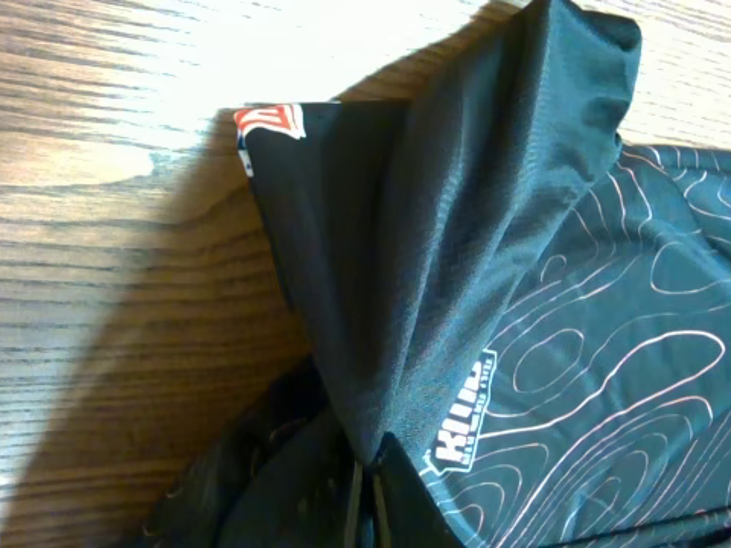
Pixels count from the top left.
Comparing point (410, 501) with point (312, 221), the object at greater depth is point (312, 221).
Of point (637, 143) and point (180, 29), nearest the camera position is point (180, 29).
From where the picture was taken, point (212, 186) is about 17 cm away.
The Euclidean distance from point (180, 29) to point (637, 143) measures 20 cm.
